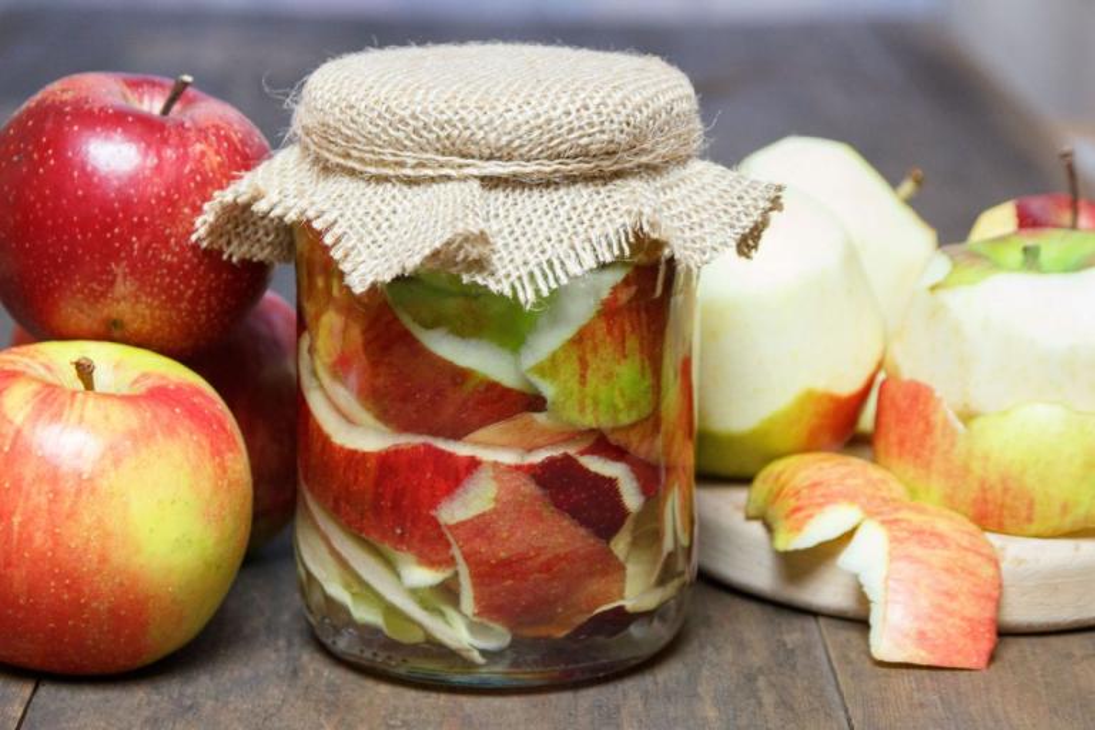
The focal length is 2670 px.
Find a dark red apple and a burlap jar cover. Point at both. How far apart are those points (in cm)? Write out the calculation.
Dark red apple: pixel (254, 404), depth: about 66.8 cm
Burlap jar cover: pixel (489, 168), depth: about 57.2 cm
Difference in the image plane: about 8.0 cm
Depth difference = 66.8 - 57.2 = 9.6 cm
Total distance = sqrt(difference in the image plane^2 + depth difference^2) = sqrt(8.0^2 + 9.6^2) = 12.5 cm
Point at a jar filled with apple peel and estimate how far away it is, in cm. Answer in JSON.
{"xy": [492, 352], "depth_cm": 58.3}
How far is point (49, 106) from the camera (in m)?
0.629
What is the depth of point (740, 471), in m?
0.693
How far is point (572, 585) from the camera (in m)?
0.601
